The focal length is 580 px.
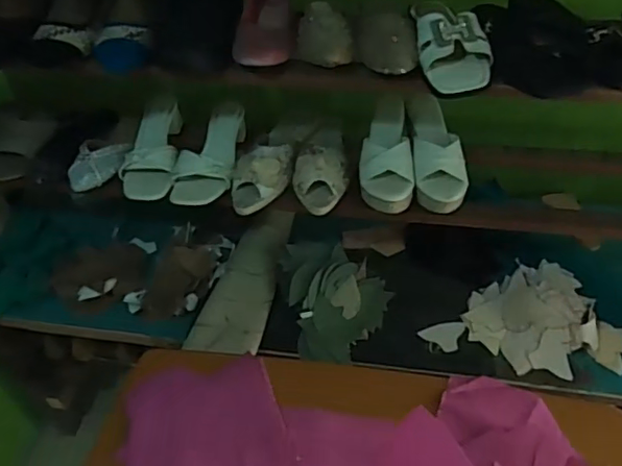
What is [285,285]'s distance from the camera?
1.04 m

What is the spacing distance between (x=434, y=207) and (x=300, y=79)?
28.3cm

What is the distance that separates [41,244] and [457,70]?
0.88 m

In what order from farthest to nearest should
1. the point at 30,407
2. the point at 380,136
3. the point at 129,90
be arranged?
the point at 30,407 > the point at 129,90 > the point at 380,136

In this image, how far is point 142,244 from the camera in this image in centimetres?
122.3

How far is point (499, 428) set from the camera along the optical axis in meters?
0.77

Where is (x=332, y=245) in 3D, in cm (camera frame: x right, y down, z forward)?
(4.0, 2.3, 108.2)

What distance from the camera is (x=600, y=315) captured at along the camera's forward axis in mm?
990

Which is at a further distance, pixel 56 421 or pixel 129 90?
pixel 56 421

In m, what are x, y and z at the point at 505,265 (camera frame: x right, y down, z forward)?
(0.358, 0.059, 1.070)

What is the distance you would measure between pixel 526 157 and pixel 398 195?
11.92 inches

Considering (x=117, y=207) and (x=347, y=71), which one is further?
(x=117, y=207)

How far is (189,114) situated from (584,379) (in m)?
0.83

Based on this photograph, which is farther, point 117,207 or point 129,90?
point 117,207

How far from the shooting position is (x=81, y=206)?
3.952ft

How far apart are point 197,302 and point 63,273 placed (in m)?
0.29

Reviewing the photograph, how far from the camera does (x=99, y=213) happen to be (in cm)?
120.2

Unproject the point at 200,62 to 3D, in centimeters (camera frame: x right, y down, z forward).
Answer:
(-14.9, -23.2, 78.3)

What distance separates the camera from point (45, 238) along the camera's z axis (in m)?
1.18

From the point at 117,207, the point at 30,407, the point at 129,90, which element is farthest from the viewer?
the point at 30,407

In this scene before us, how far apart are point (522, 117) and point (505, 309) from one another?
14.70 inches

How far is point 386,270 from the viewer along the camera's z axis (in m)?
1.10

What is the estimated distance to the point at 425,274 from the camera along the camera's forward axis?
106.3 centimetres
